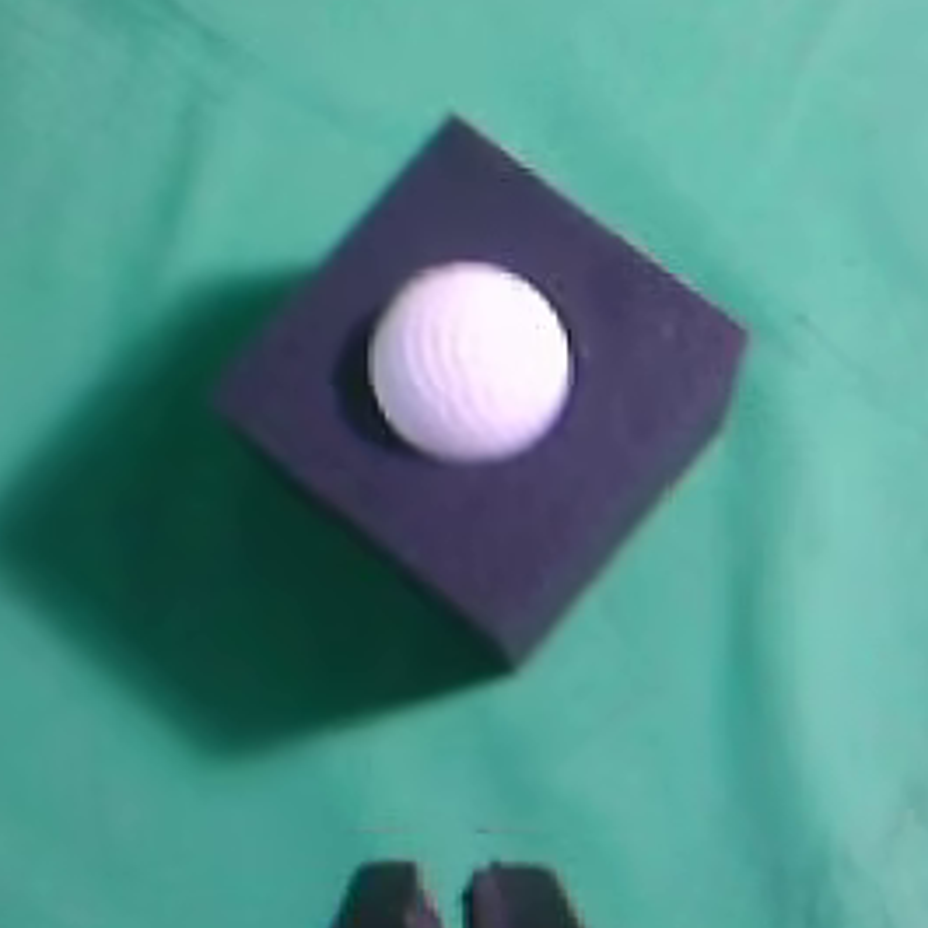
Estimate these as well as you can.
### Suppose each object is pasted where the other one was. Is the cube @ x=618, y=432 now to the right or left of the ball?
Left.

### If the picture were rotated 90 degrees clockwise, would the ball appear below or above the cube @ x=618, y=432?
Above.

